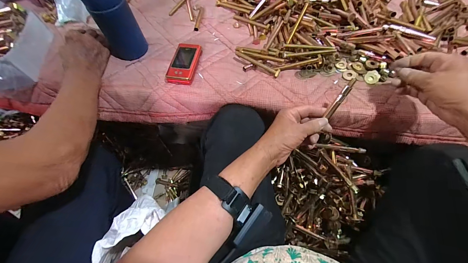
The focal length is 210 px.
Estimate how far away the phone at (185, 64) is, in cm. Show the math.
Edge pixels: (191, 44), (176, 84)
True span across the view: about 9.4 cm
Apparent span = sqrt((191 - 176)^2 + (84 - 44)^2) = 43 px
Distance from the camera = focal length * true span / apparent span = 210 * 9.4 / 43 = 45.9 cm
